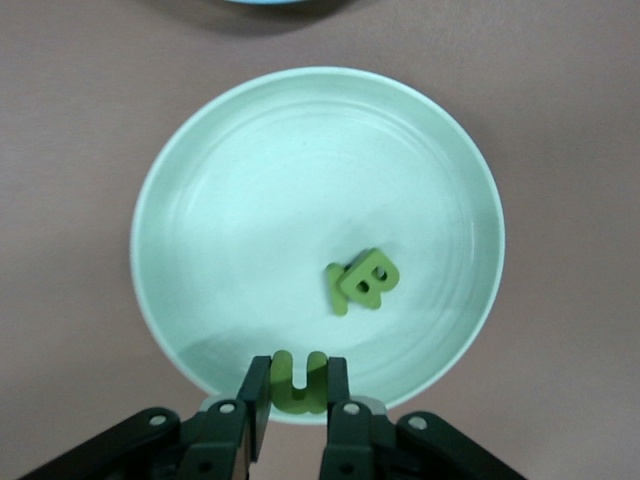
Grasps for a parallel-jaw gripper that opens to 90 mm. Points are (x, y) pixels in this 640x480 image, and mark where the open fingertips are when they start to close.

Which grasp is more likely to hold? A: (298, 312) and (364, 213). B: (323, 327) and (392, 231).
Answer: B

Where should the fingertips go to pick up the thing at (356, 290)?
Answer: [[341, 240], [378, 318]]

